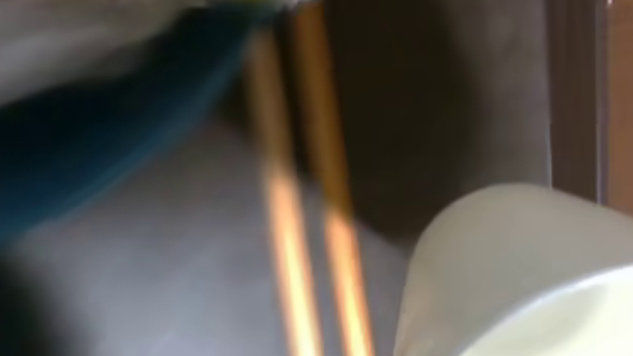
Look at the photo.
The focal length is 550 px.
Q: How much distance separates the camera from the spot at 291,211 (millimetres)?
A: 167
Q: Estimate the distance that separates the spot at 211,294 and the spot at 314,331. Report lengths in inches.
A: 1.4
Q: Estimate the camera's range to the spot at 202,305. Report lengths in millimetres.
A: 163
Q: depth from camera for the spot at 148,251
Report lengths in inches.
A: 6.2
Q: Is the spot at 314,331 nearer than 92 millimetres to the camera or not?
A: no
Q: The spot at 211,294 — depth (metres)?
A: 0.164
